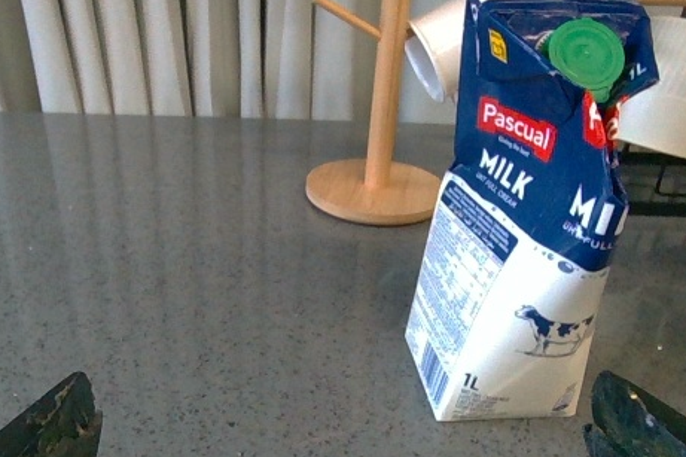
The fingertips would draw level with the milk after a forward move of 15 cm.
Measured against the claw, the milk lies right.
